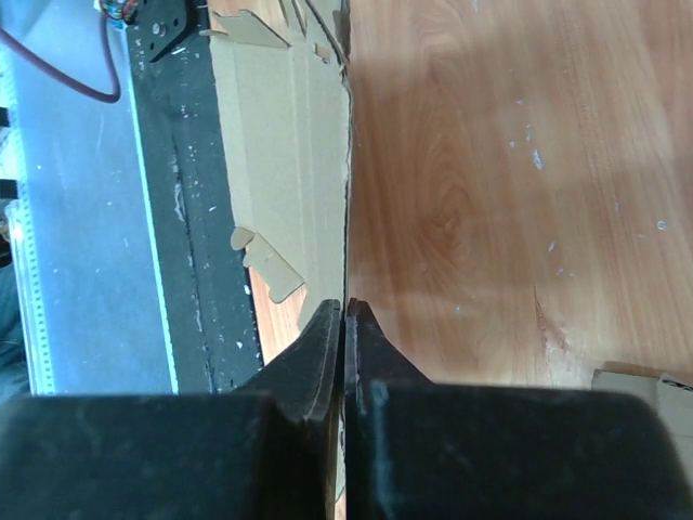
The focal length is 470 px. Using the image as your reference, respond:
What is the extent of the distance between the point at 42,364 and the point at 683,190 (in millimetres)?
757

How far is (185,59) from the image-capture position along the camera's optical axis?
36.6cm

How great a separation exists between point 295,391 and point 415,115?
0.192m

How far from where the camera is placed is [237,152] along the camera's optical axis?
32.6cm

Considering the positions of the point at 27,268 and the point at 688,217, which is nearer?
the point at 688,217

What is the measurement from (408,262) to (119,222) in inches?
13.38

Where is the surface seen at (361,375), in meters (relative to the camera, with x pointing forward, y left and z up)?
(0.085, -0.003, -0.021)

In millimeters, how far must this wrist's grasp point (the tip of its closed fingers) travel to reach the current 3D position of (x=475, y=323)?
104

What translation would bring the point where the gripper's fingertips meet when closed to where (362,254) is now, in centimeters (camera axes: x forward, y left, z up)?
(11.9, -1.6, 2.1)

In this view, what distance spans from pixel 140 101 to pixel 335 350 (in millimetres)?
401

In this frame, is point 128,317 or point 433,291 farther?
point 128,317

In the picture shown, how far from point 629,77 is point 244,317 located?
10.72 inches

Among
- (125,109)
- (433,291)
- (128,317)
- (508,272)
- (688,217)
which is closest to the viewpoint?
(688,217)

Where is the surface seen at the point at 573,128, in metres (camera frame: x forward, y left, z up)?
(0.190, -0.093, 0.054)

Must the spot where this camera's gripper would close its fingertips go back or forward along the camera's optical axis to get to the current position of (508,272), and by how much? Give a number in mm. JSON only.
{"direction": "forward", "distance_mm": 63}

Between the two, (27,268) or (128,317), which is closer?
(128,317)

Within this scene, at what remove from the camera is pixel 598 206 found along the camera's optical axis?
0.186 meters

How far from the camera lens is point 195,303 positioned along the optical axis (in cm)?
37.8

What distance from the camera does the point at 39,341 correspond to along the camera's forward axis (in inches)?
25.95

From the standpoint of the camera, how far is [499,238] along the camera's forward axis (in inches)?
8.43

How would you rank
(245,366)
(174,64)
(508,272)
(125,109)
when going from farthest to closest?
(125,109) > (174,64) > (245,366) > (508,272)

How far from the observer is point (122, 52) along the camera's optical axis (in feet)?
1.417

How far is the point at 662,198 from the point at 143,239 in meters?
0.400

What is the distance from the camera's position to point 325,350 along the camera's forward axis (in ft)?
0.327

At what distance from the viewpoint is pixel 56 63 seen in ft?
1.786

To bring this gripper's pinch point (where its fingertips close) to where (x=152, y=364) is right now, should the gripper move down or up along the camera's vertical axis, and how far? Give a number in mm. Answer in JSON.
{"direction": "down", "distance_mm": 82}

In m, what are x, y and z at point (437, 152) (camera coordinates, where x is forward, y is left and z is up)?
(0.231, -0.045, 0.054)
